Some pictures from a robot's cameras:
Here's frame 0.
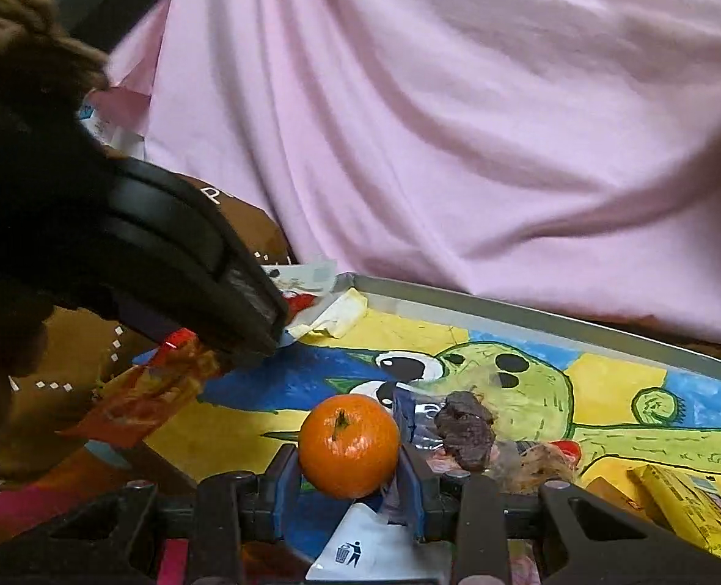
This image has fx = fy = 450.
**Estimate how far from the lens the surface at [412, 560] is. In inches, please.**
About 4.7 inches.

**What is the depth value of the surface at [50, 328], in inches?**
The camera is 9.4 inches from the surface at [50, 328].

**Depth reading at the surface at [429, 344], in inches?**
That's 13.3 inches.

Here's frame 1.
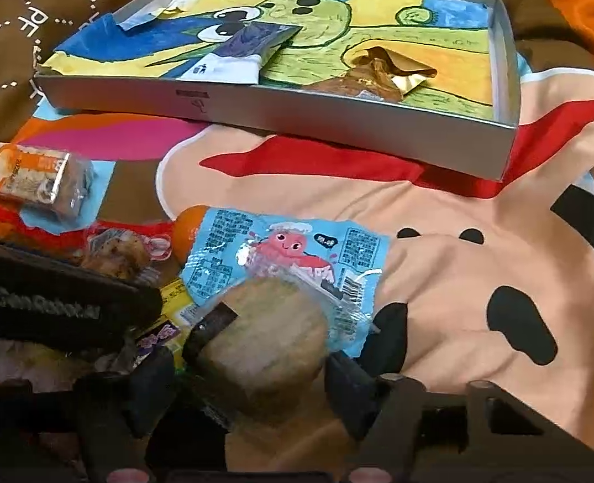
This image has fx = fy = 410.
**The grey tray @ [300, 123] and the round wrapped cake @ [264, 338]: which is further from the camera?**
The grey tray is further.

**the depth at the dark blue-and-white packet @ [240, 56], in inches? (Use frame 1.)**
9.1 inches.

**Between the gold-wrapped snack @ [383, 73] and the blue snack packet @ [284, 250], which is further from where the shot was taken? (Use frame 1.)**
The farther one is the gold-wrapped snack.

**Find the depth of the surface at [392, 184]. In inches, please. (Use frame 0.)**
16.3 inches, roughly.

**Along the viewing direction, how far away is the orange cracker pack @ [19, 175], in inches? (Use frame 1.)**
The orange cracker pack @ [19, 175] sits about 8.1 inches away.

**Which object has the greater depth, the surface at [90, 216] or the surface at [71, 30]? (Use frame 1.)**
That's the surface at [71, 30].

